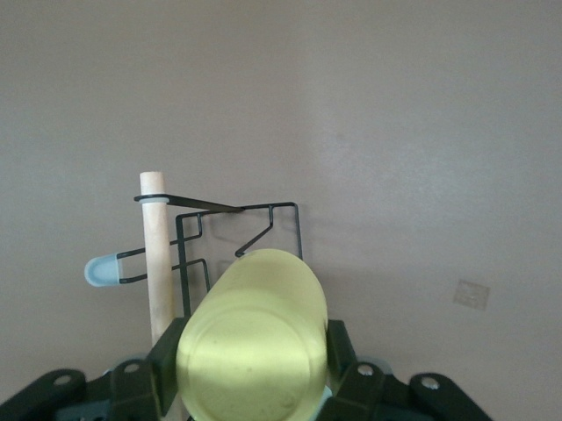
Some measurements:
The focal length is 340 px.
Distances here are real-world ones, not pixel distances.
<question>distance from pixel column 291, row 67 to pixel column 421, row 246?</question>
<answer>Measured in 3D, the distance from pixel column 291, row 67 to pixel column 421, row 246 is 226 millimetres.</answer>
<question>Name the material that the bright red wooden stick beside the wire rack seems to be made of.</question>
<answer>It looks like wood, but it's pale beige, not red.</answer>
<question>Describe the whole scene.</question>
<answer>A black gripper holds a pale yellow, cup-like object in front of a plain greyish surface. Behind it is a black wire frame with a light-coloured rod and a pale blue tip. A small, faint square mark is visible on the surface to the right.</answer>
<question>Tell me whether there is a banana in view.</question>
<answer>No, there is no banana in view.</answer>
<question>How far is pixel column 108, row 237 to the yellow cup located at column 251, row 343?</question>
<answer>The distance separating pixel column 108, row 237 and the yellow cup located at column 251, row 343 is roughly 321 millimetres.</answer>
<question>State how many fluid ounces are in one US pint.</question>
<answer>There are 16 US fluid ounces in one US pint.</answer>
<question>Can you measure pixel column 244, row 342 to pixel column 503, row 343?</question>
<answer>The 3D distance between pixel column 244, row 342 and pixel column 503, row 343 comes to 305 millimetres.</answer>
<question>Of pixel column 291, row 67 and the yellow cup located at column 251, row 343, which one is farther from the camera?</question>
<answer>Of the yellow cup located at column 251, row 343 and pixel column 291, row 67, the more distant from the viewpoint is pixel column 291, row 67.</answer>
